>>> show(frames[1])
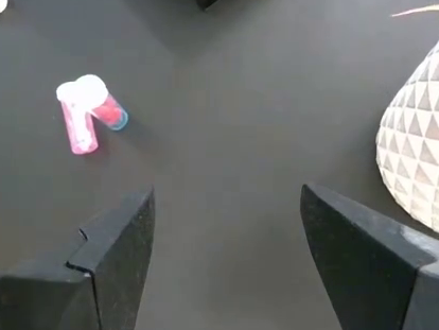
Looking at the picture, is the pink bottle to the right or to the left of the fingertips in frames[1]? Left
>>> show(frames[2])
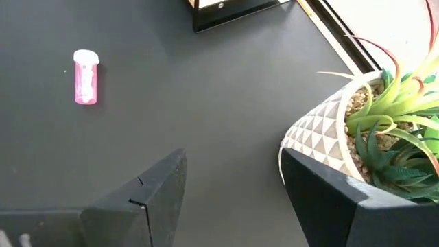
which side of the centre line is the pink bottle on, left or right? Left
